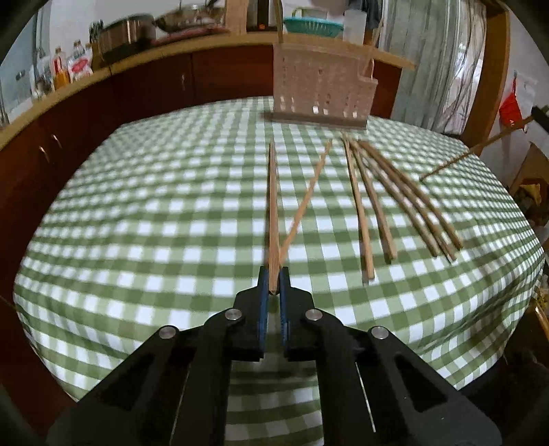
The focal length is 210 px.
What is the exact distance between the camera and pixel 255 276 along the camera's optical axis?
157mm

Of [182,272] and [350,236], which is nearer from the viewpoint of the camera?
[182,272]

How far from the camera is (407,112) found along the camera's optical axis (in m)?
1.332

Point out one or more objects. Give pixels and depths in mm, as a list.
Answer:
- checked tablecloth (137,213): 195 mm
- basket (323,93): 300 mm

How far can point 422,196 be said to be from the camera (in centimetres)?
22.3

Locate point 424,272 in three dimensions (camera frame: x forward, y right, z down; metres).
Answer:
(0.157, 0.140, 0.048)

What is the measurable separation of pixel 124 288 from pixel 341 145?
33.6 cm

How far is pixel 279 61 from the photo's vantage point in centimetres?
26.4

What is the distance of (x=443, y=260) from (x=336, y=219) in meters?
0.128

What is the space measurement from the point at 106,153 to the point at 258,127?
0.301 metres

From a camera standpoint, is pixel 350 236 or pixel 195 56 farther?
pixel 195 56

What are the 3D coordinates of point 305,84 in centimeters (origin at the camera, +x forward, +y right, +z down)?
(29.2, 5.2, -22.4)

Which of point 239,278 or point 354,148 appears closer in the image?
point 239,278

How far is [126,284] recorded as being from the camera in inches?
5.52

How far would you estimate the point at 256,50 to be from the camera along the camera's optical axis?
1.657ft

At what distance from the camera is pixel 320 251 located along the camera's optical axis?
0.174 m

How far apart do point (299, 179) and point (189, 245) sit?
13.9 centimetres

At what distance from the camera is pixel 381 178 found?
9.64 inches
